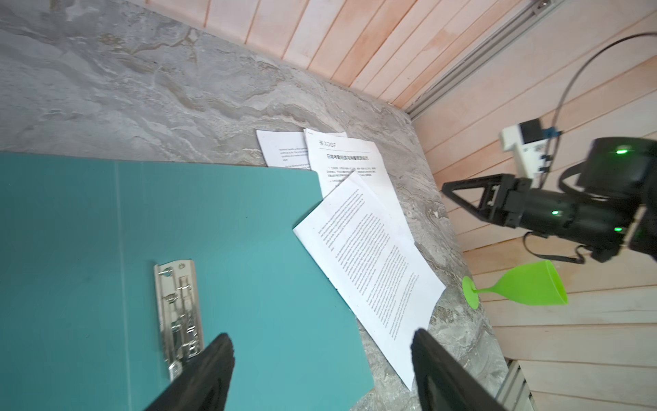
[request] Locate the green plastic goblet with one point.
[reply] (523, 284)
